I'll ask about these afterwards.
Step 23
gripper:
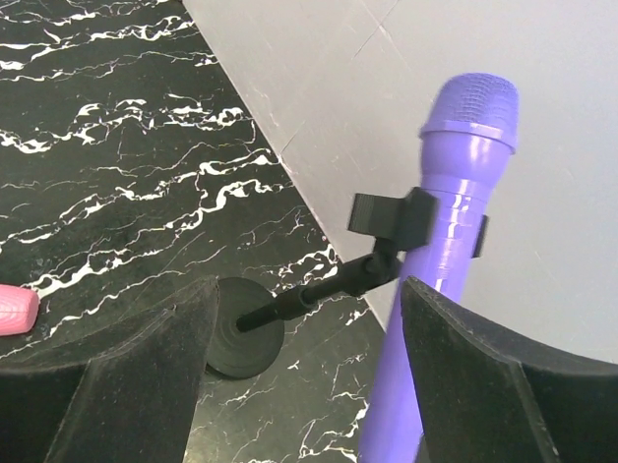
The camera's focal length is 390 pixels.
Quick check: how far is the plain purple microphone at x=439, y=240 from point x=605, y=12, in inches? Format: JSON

{"result_in": 7.0}

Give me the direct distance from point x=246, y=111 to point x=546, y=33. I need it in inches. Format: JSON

{"result_in": 15.1}

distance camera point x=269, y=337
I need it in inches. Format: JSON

{"result_in": 16.6}

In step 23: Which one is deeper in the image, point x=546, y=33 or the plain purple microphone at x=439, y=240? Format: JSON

{"result": "point x=546, y=33"}

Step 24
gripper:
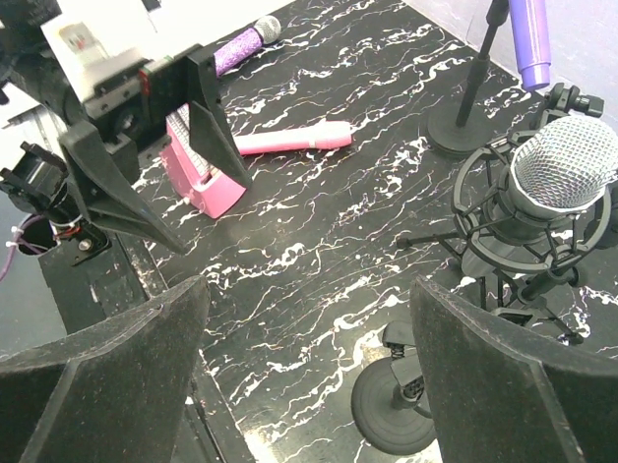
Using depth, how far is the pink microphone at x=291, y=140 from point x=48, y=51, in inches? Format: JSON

{"result_in": 15.7}

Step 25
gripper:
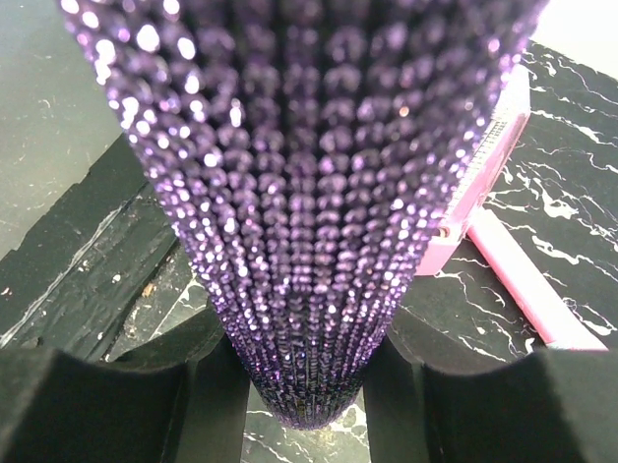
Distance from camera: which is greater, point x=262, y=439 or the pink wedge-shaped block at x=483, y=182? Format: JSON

{"result": "point x=262, y=439"}

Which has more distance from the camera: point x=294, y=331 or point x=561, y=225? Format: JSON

{"result": "point x=561, y=225"}

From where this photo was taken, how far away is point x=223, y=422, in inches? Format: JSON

{"result_in": 3.3}

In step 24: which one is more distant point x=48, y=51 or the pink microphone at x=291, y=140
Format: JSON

{"result": "pink microphone at x=291, y=140"}

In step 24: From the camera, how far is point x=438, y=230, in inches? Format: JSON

{"result_in": 22.4}

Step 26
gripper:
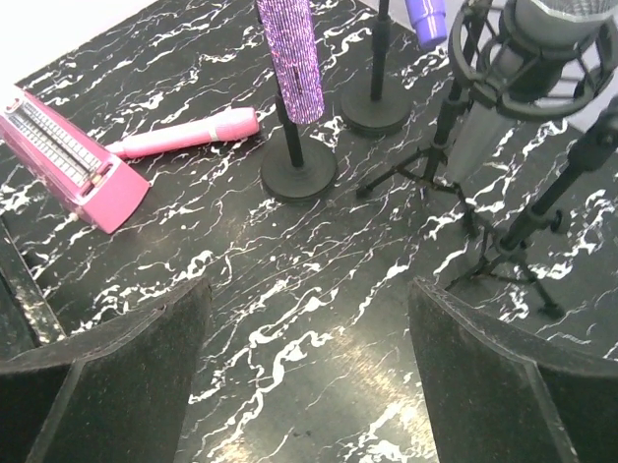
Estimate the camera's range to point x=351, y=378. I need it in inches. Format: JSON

{"result_in": 16.7}

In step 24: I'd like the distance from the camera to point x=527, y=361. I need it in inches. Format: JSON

{"result_in": 2.7}

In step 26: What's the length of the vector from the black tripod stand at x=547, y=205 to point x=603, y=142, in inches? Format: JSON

{"result_in": 3.3}

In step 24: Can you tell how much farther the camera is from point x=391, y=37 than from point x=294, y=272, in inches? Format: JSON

{"result_in": 8.7}

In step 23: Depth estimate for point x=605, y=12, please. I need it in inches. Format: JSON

{"result_in": 9.2}

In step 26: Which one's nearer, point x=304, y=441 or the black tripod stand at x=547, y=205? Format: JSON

{"result": "black tripod stand at x=547, y=205"}

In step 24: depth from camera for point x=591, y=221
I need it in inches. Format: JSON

{"result_in": 9.7}

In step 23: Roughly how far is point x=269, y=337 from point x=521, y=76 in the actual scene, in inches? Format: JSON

{"result_in": 13.2}

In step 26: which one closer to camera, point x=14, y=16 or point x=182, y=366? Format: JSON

{"result": "point x=182, y=366"}

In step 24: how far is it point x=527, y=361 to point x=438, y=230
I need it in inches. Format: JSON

{"result_in": 20.6}

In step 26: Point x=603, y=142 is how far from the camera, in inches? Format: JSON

{"result_in": 8.8}

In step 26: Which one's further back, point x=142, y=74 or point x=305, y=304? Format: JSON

{"result": "point x=142, y=74"}

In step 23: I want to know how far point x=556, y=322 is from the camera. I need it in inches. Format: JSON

{"result_in": 13.0}

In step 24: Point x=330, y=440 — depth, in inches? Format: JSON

{"result_in": 17.9}

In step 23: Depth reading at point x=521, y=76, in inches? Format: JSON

{"result_in": 11.0}

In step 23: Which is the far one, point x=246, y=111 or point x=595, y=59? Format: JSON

{"result": "point x=246, y=111"}

